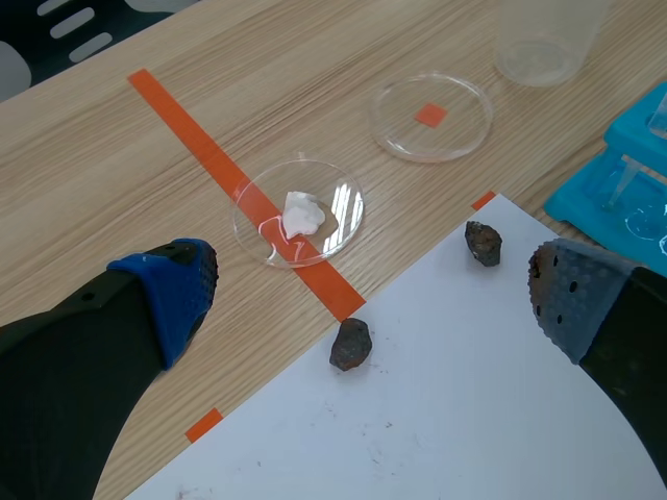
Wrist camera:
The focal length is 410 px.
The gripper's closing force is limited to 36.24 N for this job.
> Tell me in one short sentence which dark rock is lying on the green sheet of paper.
The sheet of paper is white, not green, and two dark rocks are lying on it.
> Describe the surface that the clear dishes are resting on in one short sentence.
They are resting on a light wood-grain tabletop.
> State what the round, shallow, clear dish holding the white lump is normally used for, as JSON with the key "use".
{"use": "holding small samples or cultures in a lab"}
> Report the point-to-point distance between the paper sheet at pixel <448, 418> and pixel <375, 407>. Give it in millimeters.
37 millimetres.
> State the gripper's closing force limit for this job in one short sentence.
The gripper's closing force limit is 36.24 N.
